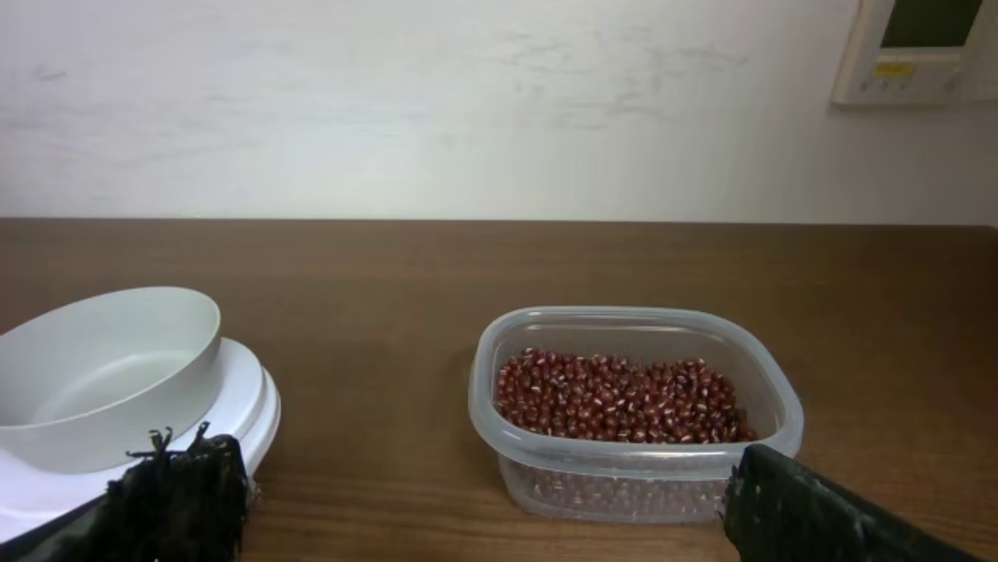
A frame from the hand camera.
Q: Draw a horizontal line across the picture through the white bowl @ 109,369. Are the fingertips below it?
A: Yes.
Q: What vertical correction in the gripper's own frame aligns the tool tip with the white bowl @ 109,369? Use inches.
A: It's 4.3 in down in the gripper's frame.
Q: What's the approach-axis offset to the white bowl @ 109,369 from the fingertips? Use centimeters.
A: Around 18.9 cm forward.
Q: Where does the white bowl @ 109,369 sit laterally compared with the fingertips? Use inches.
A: Just about 9.5 in left.
